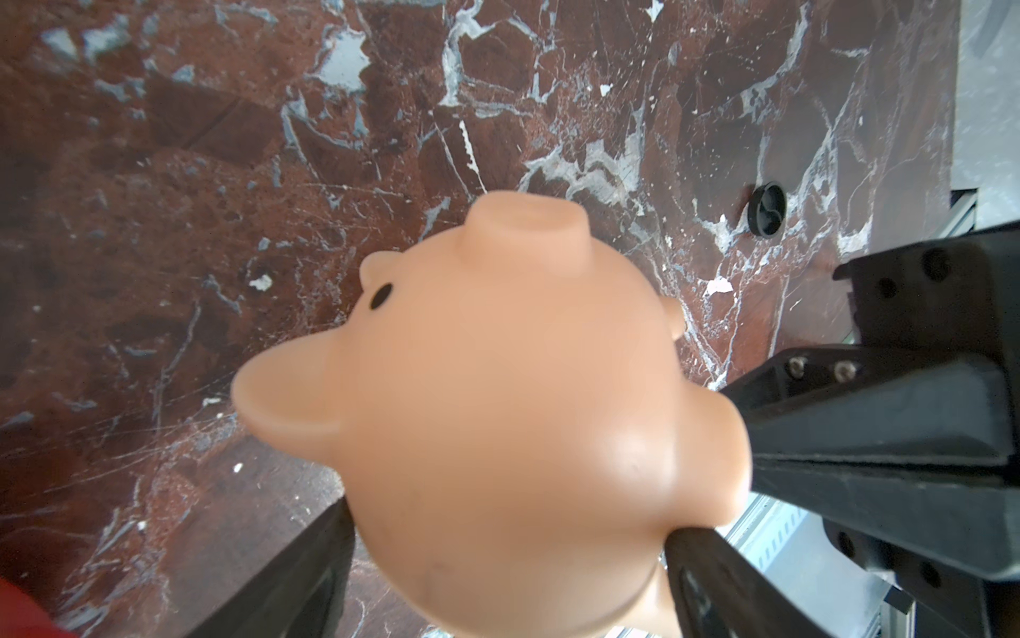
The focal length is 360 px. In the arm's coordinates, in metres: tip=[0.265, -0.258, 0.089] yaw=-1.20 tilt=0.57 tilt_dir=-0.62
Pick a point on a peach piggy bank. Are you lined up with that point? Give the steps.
Peach piggy bank: pixel (512, 420)
Going straight down, the gripper lands at: (508, 520)
Gap right in the picture: about -0.010 m
Gap up in the picture: about 0.037 m
Picture right, in the arm's axes = (cos(yaw), sin(yaw)) = (cos(-1.20), sin(-1.20)) = (0.362, -0.932)
Picture up, in the arm's axes = (-sin(yaw), cos(yaw)) = (0.932, 0.362)
Move = gap right * picture right + gap up * picture up = -0.010 * (0.362, -0.932) + 0.037 * (0.932, 0.362) = (0.031, 0.023) m
Goal = tip + move = (0.265, -0.258) + (0.031, 0.023) = (0.296, -0.235) m
Length of the move = sqrt(0.031^2 + 0.023^2) = 0.039 m
Lined up (within 0.02 m)? 0.039 >= 0.02, so no
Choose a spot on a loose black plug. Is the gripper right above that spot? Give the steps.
Loose black plug: pixel (766, 210)
Going straight down, the gripper lands at: (508, 520)
Gap right in the picture: about 0.240 m
Gap up in the picture: about 0.093 m
Picture right, in the arm's axes = (cos(yaw), sin(yaw)) = (cos(-1.20), sin(-1.20)) = (0.362, -0.932)
Picture up, in the arm's axes = (-sin(yaw), cos(yaw)) = (0.932, 0.362)
Move = gap right * picture right + gap up * picture up = 0.240 * (0.362, -0.932) + 0.093 * (0.932, 0.362) = (0.174, -0.190) m
Goal = tip + move = (0.265, -0.258) + (0.174, -0.190) = (0.439, -0.448) m
Length of the move = sqrt(0.174^2 + (-0.190)^2) = 0.258 m
Lined up (within 0.02 m)? 0.258 >= 0.02, so no
